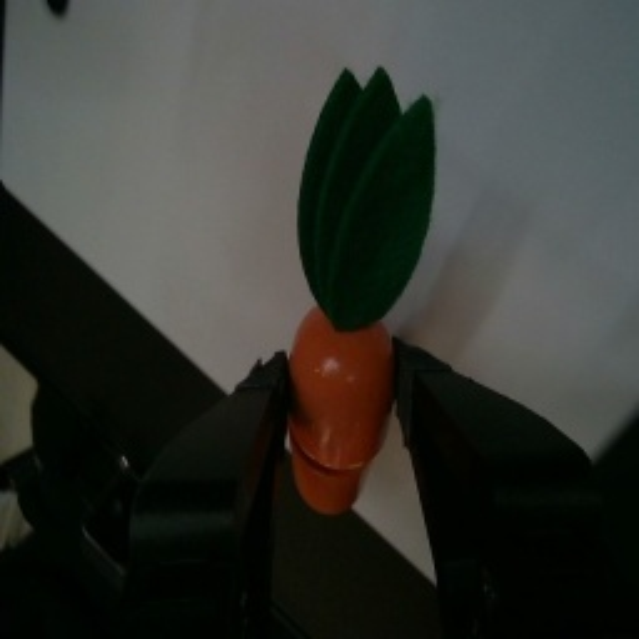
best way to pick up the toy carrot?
Grip it by the hard body, not the thin floppy leaves.
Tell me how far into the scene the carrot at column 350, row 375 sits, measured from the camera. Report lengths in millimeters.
117
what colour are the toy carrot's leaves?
The leaves are dark green.
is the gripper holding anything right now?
Yes, a toy carrot.
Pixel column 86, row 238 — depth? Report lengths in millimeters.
249
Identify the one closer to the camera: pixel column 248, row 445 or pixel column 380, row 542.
pixel column 248, row 445
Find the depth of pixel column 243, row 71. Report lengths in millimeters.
186
